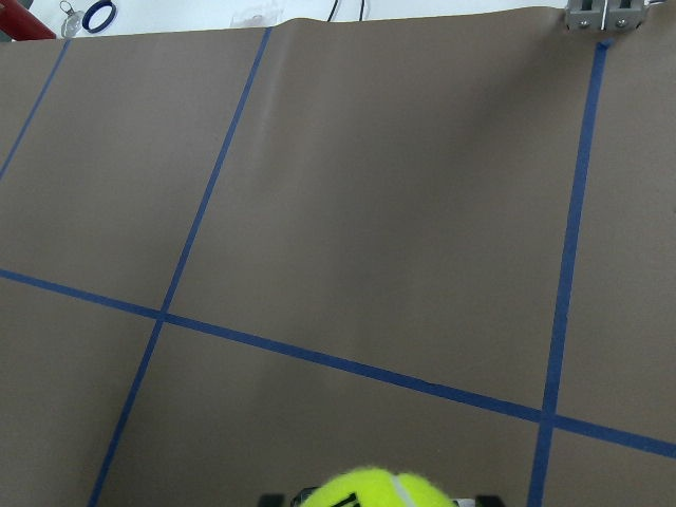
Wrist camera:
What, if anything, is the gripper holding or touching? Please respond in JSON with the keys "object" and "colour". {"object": "tennis ball", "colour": "yellow-green"}
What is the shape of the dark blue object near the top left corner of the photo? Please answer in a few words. A ring
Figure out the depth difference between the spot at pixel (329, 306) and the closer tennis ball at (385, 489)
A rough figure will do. 331 mm
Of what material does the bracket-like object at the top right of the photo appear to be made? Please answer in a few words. Silver-coloured metal
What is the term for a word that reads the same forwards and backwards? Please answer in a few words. A palindrome
